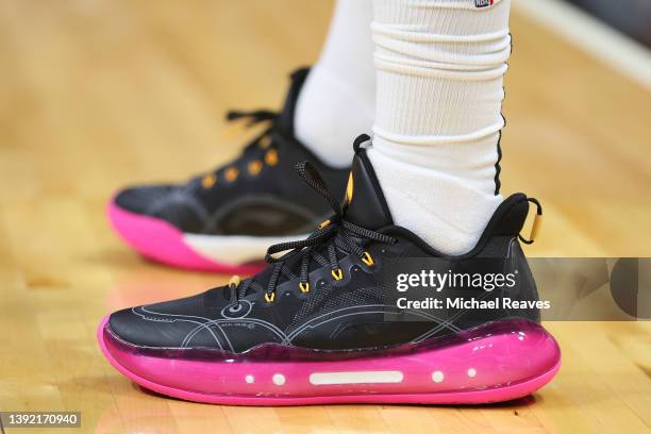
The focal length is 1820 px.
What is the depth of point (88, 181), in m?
1.82
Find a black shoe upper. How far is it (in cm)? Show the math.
Position in the image: (336, 285)
Edges: (113, 330), (518, 247)
Span in pixels = sqrt((518 - 113)**2 + (330 - 247)**2) = 413 px
Real span ~ 28.9 cm
Depth = focal length * real span / span in pixels = 1820 * 28.9 / 413 = 127.4 cm
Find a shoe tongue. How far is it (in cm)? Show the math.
Position in the image: (365, 196)
Edges: (356, 149), (373, 230)
Span in pixels = sqrt((373 - 356)**2 + (230 - 149)**2) = 83 px
Real span ~ 5.7 cm
Depth = focal length * real span / span in pixels = 1820 * 5.7 / 83 = 125.0 cm
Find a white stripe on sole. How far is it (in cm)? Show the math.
Position in the image: (234, 247)
Edges: (189, 247), (306, 236)
Span in pixels = sqrt((306 - 189)**2 + (247 - 236)**2) = 118 px
Real span ~ 10.0 cm
Depth = focal length * real span / span in pixels = 1820 * 10.0 / 118 = 154.2 cm
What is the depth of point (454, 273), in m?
1.25
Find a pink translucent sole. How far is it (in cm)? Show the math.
Position in the image: (353, 378)
Edges: (120, 371), (557, 365)
Span in pixels = sqrt((557 - 120)**2 + (371 - 365)**2) = 437 px
Real span ~ 30.5 cm
Depth = focal length * real span / span in pixels = 1820 * 30.5 / 437 = 127.0 cm
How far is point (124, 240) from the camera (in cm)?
162.0
